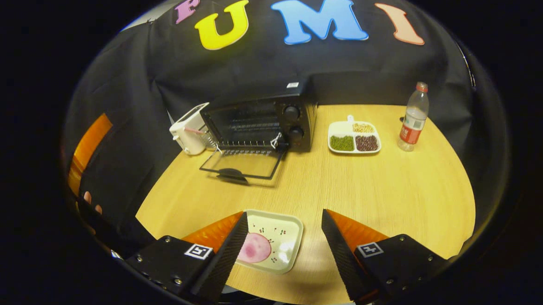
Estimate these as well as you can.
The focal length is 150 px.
1. Of the spot at pixel (276, 197) and the food tray @ (282, 246), which lies nearer to the camera?
the food tray @ (282, 246)
2. Of the spot at pixel (304, 161) and the spot at pixel (385, 219), which lies nearer to the camera?
the spot at pixel (385, 219)
3. Of the spot at pixel (172, 104) and the spot at pixel (322, 195), which lies nearer to the camera?
the spot at pixel (322, 195)
